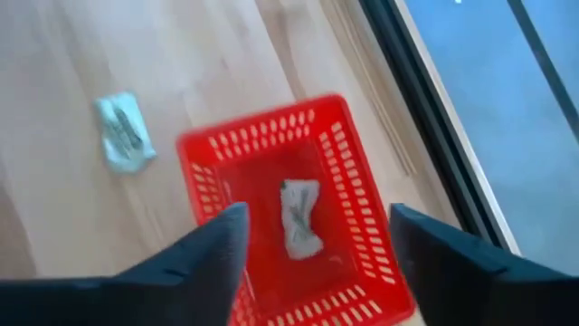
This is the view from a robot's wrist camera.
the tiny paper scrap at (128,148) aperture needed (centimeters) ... 3.3
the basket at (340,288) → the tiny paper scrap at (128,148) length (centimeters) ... 19.4
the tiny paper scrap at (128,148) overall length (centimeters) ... 6.3
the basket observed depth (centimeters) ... 22.4
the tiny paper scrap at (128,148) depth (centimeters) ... 22.1
